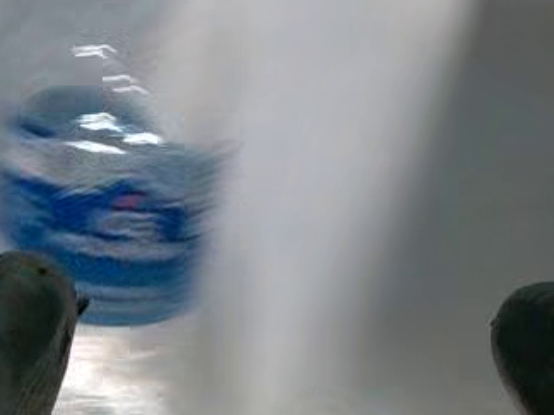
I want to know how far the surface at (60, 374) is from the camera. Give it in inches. Somewhere near 3.7 inches.
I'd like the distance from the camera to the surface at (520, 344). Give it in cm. I'd estimate 9.6 centimetres.
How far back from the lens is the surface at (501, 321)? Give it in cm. Maybe 10.0 centimetres.
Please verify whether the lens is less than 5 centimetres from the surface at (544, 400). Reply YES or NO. NO
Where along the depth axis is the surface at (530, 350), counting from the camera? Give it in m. It's about 0.093 metres away.
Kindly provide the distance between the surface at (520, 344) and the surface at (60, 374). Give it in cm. Close to 6.4 centimetres.
